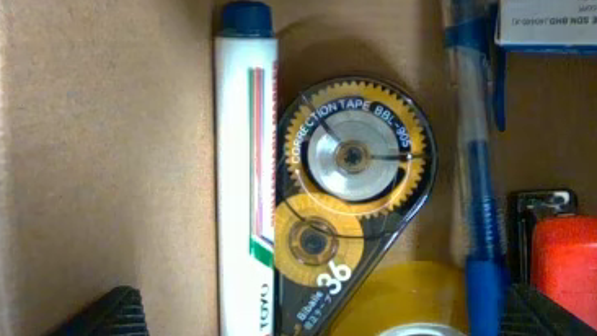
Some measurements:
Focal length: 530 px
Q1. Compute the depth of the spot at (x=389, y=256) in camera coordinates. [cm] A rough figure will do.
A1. 16

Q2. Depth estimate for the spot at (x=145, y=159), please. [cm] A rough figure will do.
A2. 11

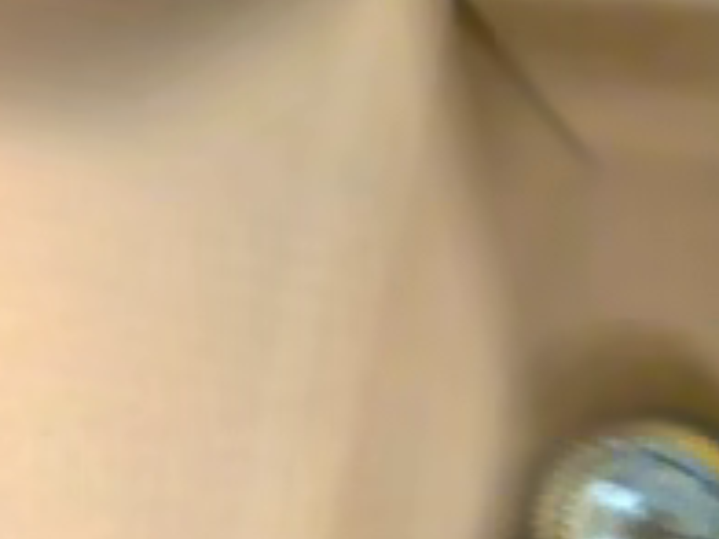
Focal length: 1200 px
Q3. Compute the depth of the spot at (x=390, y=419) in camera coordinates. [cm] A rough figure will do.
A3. 18

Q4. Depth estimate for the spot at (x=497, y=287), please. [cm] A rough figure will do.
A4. 22

